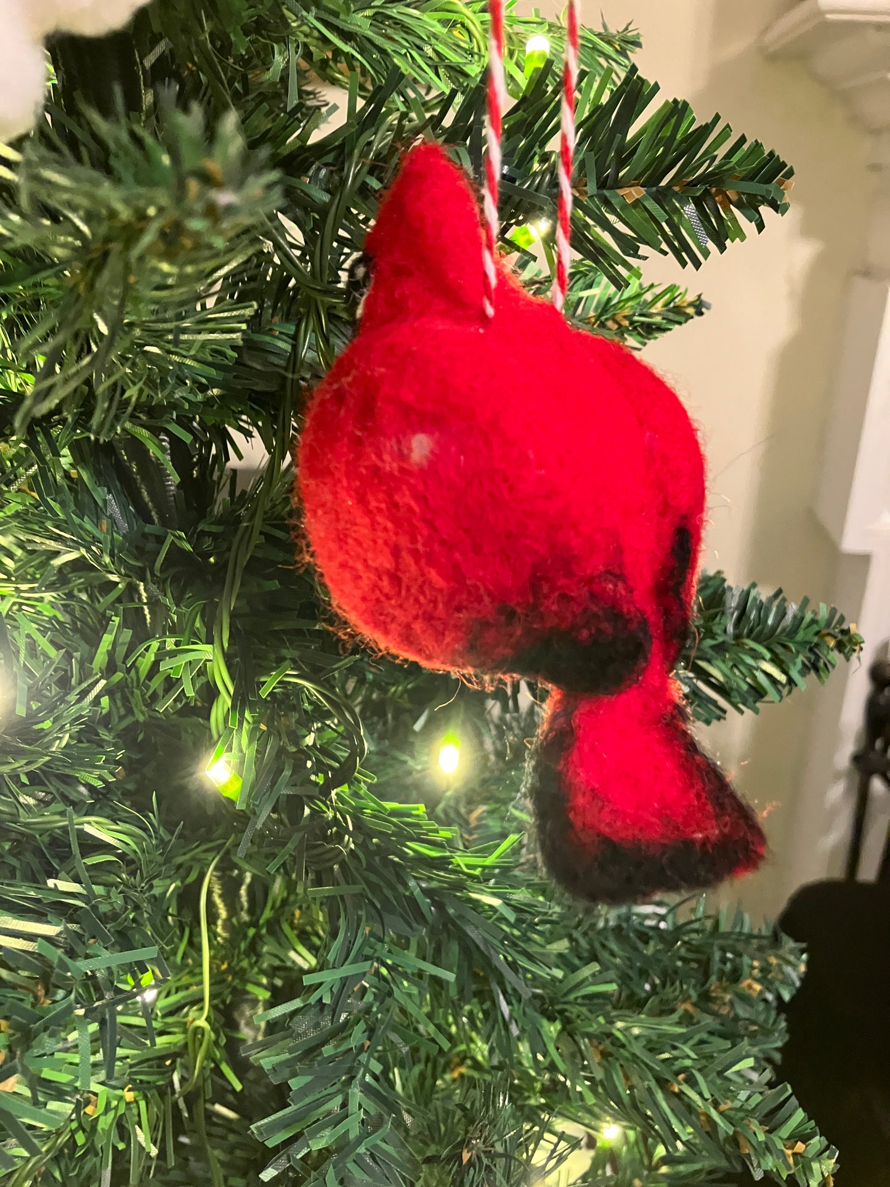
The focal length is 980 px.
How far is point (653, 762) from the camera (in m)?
0.144
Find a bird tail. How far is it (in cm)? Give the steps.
Position in the image: (632, 798)
Edge pixels: (547, 713), (718, 881)
Apparent size = sqrt((718 - 547)^2 + (881 - 713)^2) = 240 px
True size: about 3.5 cm
Depth = focal length * true size / apparent size = 980 * 3.5 / 240 = 14.3 cm
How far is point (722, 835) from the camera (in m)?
0.148
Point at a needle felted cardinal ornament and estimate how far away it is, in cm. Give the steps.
Position in the image: (523, 536)
Edge pixels: (381, 209), (678, 886)
Apparent size = sqrt((678 - 381)^2 + (886 - 209)^2) = 739 px
True size: about 9.6 cm
Depth = focal length * true size / apparent size = 980 * 9.6 / 739 = 12.7 cm
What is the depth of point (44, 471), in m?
0.166
